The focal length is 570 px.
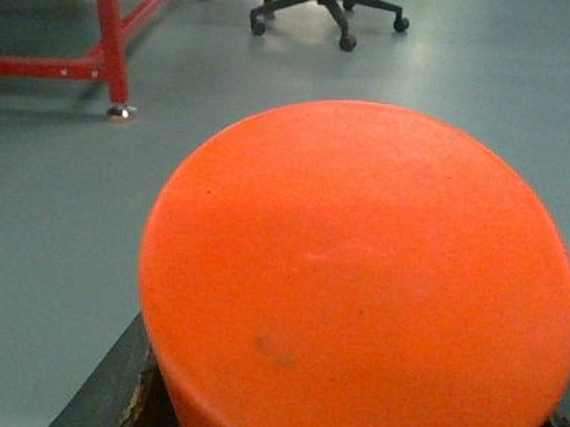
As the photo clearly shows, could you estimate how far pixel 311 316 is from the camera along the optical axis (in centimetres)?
6.1

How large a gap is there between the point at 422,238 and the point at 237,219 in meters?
0.02

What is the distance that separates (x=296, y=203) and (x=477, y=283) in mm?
21

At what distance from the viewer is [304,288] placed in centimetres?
6.2

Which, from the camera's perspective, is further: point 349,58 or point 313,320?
point 349,58

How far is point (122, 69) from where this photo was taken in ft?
4.73

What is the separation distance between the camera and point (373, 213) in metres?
0.07

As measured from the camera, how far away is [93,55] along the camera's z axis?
4.957ft

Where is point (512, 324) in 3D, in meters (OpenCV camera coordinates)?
(0.024, 0.012, 0.062)

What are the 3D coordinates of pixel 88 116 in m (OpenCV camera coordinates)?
(-0.532, -0.263, 1.505)

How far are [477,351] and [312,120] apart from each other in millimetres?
32

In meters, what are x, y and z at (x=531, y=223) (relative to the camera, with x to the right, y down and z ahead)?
(0.027, 0.001, 0.064)

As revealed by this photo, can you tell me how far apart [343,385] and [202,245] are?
0.02 meters

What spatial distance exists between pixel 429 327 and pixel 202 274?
2.5 centimetres

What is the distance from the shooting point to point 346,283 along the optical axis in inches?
2.43

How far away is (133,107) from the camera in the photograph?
156.1 cm

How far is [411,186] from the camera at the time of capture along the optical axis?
0.215 ft

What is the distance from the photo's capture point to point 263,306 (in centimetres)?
6.1

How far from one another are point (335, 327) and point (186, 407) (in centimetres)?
1.8

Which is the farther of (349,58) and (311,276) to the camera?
(349,58)

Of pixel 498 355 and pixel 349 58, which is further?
pixel 349 58
